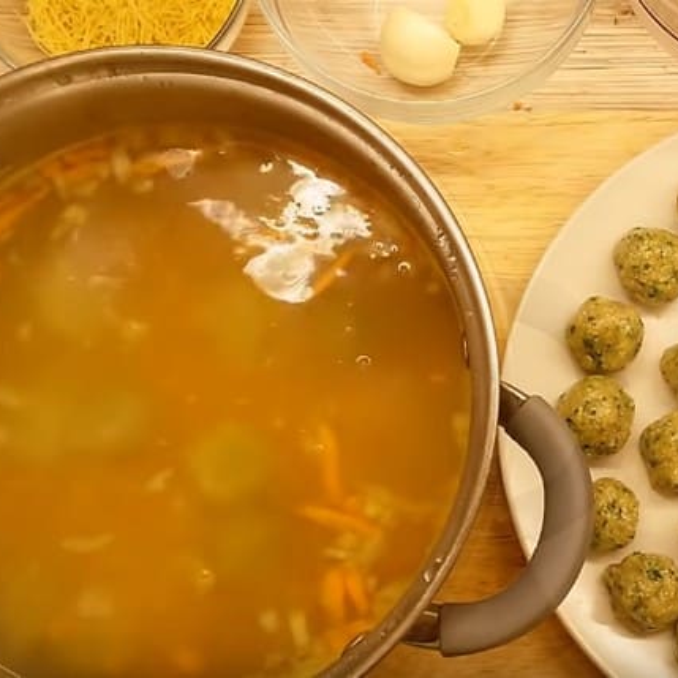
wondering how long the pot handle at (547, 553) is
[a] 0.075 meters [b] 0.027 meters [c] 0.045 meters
[a] 0.075 meters
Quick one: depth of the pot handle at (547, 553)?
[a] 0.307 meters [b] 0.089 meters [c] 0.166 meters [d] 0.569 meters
[d] 0.569 meters
